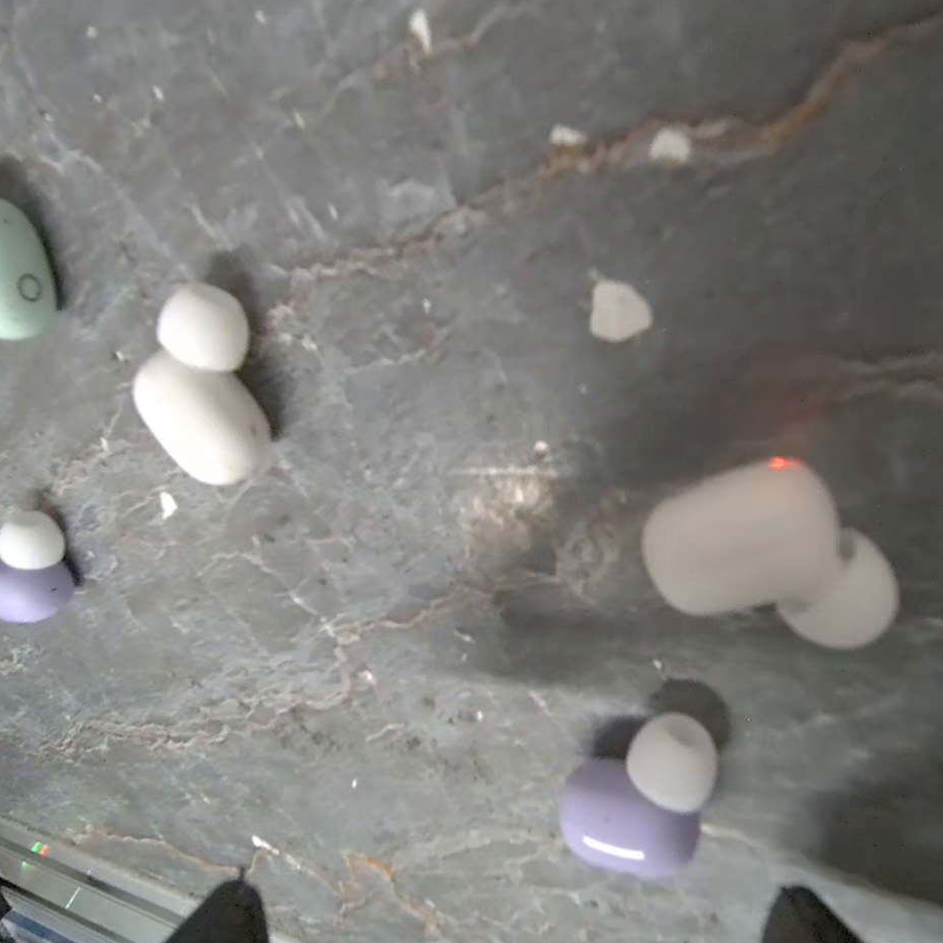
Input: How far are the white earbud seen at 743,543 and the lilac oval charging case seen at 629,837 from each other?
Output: 48 millimetres
